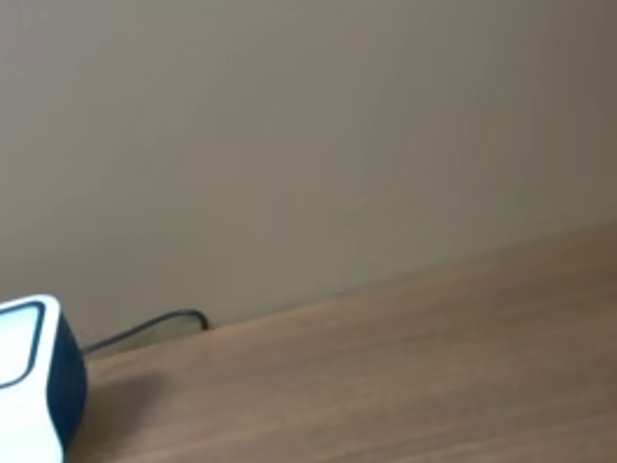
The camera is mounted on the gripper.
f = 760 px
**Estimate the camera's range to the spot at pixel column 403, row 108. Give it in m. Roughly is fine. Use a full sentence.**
Relative to the camera, the spot at pixel column 403, row 108 sits at a depth of 0.58 m.

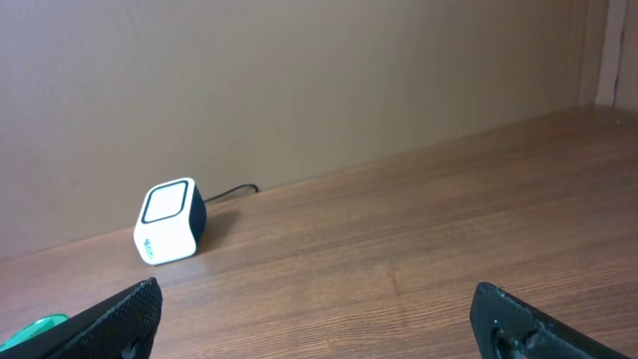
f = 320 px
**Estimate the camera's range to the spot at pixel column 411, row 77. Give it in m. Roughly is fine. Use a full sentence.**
Relative to the camera, the spot at pixel column 411, row 77 sits at a depth of 0.56 m.

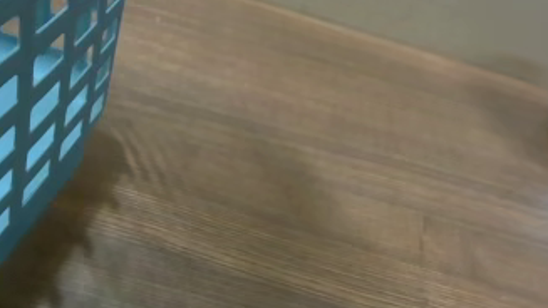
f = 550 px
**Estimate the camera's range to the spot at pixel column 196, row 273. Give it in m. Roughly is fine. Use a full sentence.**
Relative to the camera, the spot at pixel column 196, row 273 sits at a depth of 0.30 m.

